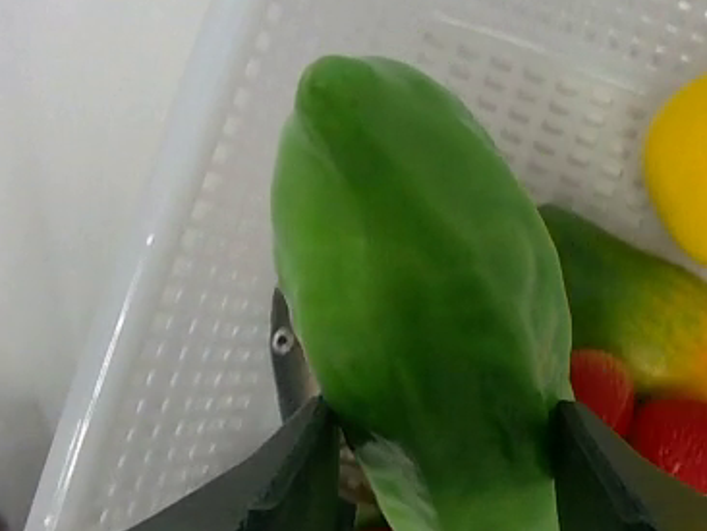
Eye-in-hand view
Figure out whether the point at (383, 443) or the point at (279, 344) is nearer the camera.
Answer: point at (383, 443)
Figure out whether the point at (514, 6) or the point at (60, 109) is nearer the camera.
Answer: point at (514, 6)
Could you tell me how far apart the point at (201, 238) and the point at (254, 217) really are in inches? Number only.
Answer: 1.1
is the camera less than 4.8 inches away from the point at (595, 248)
Reply YES or NO.
Answer: NO
Estimate depth: the point at (254, 217). I need it in inches. Number only.
Answer: 11.4
From this vantage point, how far off is the point at (201, 238) in inches? Number only.
Answer: 10.5
